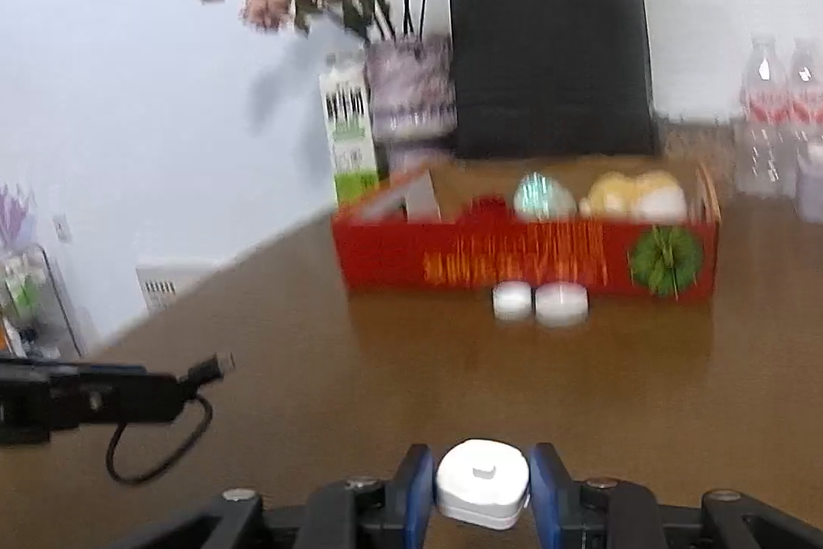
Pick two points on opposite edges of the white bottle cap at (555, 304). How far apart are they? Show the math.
Actual size ≈ 4.0 cm
Opposite edges: (535, 304), (588, 304)
Size in pixels = 588 - 535 = 53 px
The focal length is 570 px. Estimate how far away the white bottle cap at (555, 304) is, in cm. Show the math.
Depth = focal length * actual size / size in pixels = 570 * 4.0 / 53 = 43.0 cm
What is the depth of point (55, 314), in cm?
153.8
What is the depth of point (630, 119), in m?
0.647
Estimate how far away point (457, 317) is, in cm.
44.9
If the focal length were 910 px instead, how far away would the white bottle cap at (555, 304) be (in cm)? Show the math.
Depth = focal length * actual size / size in pixels = 910 * 4.0 / 53 = 68.7 cm
